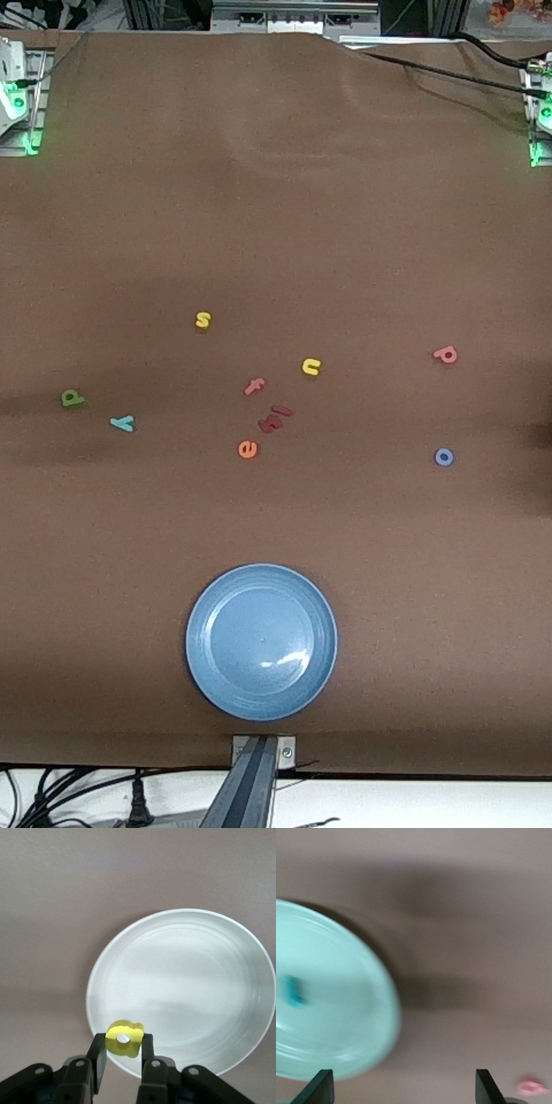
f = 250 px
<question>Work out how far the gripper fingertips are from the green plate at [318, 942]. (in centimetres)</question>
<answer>13.3cm</answer>
